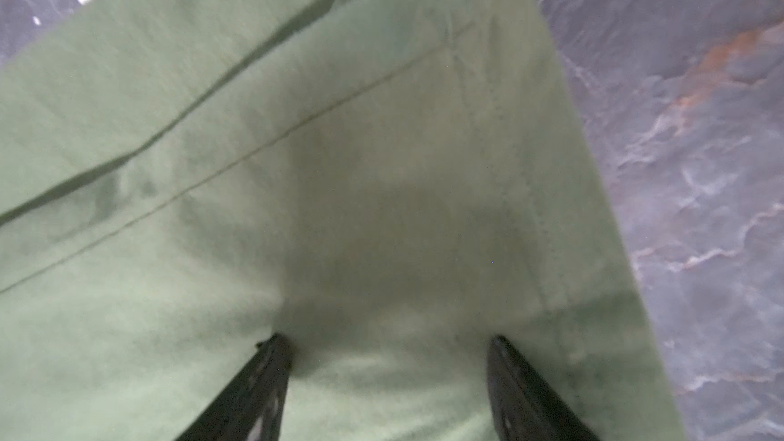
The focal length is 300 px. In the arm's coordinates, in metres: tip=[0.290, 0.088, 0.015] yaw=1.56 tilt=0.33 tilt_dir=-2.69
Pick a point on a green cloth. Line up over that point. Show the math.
Green cloth: at (286, 144)
Going straight down, the gripper lands at: (387, 349)
Offset right in the image ≈ -0.028 m
Offset up in the image ≈ 0.060 m
Image right, in the arm's axes = (cos(yaw), sin(yaw)) = (cos(1.56), sin(1.56)) = (0.011, 1.000)
Image up, in the arm's axes = (-sin(yaw), cos(yaw)) = (-1.000, 0.011)
Move = offset right × image right + offset up × image up = -0.028 × (0.011, 1.000) + 0.060 × (-1.000, 0.011) = (-0.060, -0.027) m
New position = tip + move = (0.290, 0.088) + (-0.060, -0.027) = (0.230, 0.061) m
Distance to move = √((-0.060)² + (-0.027)²) = 0.066 m
Lined up already (within 0.02 m)? 0.066 ≥ 0.02, so no
